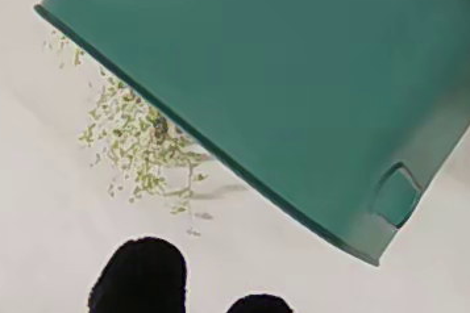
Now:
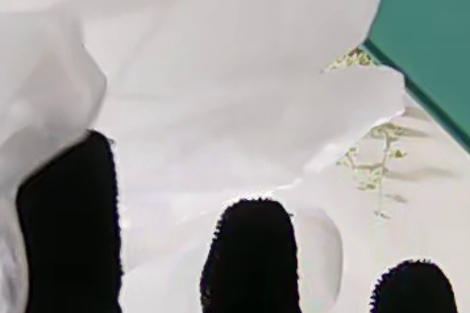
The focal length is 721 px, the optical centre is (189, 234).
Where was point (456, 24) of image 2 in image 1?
[161, 34]
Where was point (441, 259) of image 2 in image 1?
[247, 260]
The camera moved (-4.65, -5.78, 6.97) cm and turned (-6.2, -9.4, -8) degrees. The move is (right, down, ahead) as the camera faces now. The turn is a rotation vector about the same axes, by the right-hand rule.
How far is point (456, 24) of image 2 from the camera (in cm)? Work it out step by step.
In image 1: (161, 34)
Lens distortion: small
Without the rotation = (161, 34) rotated by (6.2, 9.4, 8) degrees = (316, -49)
Parallax in x = 316 - 456 = -140 px
Pixels from centre = 316 - 189 = 127 px
Depth = (focal length * move right - pixels from centre * move ahead) / parallax = (721 * (-4.65) - 127 * 6.97) / (-140) = (-3352.65 - 885.19) / (-140) = -4237.84 / (-140) = 30.3 cm
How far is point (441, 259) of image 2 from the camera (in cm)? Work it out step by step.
In image 1: (247, 260)
Lens distortion: small
Without the rotation = (247, 260) rotated by (6.2, 9.4, 8) degrees = (370, 198)
Parallax in x = 370 - 441 = -71 px
Pixels from centre = 370 - 189 = 181 px
Depth = (focal length * move right - pixels from centre * move ahead) / parallax = (721 * (-4.65) - 181 * 6.97) / (-71) = (-3352.65 - 1261.57) / (-71) = -4614.22 / (-71) = 65.0 cm
